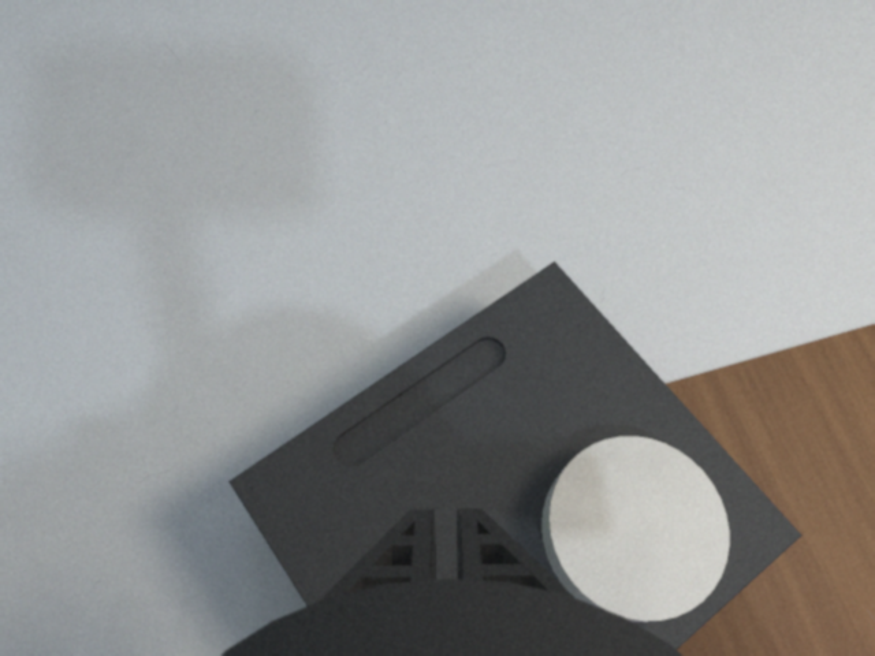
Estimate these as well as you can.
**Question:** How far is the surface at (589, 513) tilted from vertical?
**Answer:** 90 degrees.

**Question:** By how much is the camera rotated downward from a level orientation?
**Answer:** 67 degrees.

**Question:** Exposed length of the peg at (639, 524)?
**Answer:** 1.5cm.

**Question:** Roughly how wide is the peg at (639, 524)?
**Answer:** 5.5cm.

